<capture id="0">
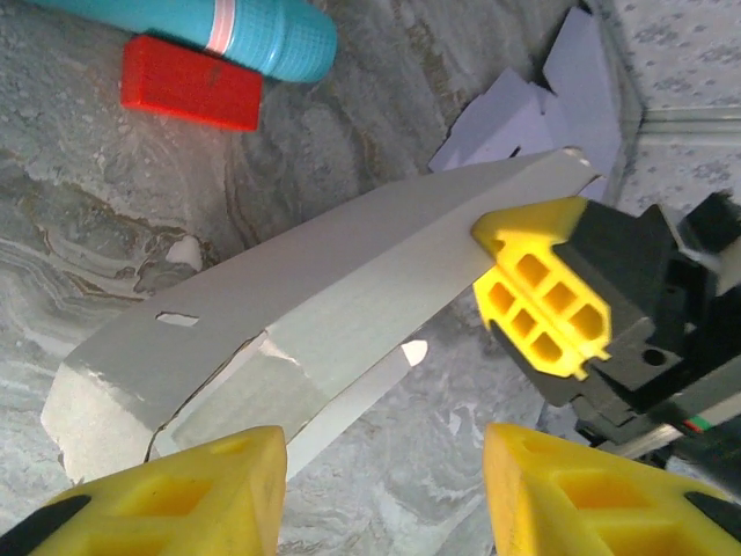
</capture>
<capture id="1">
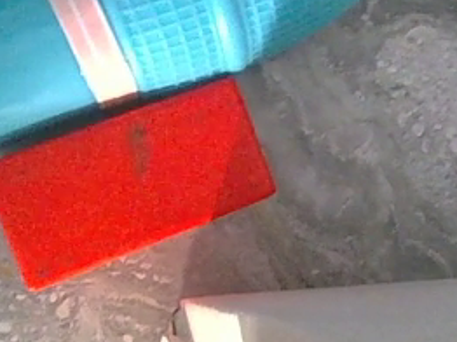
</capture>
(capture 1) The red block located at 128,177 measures 2.9 cm across.
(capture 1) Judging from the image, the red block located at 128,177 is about 6.0 cm long.
